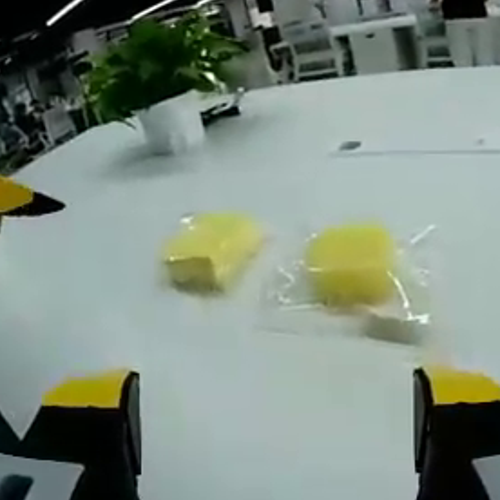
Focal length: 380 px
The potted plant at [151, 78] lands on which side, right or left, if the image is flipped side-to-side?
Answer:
Right
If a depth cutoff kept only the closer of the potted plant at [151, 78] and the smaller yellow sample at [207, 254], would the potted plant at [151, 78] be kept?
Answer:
No
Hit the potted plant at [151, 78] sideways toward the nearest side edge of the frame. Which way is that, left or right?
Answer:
Left
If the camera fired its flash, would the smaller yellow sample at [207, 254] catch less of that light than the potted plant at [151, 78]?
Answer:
No
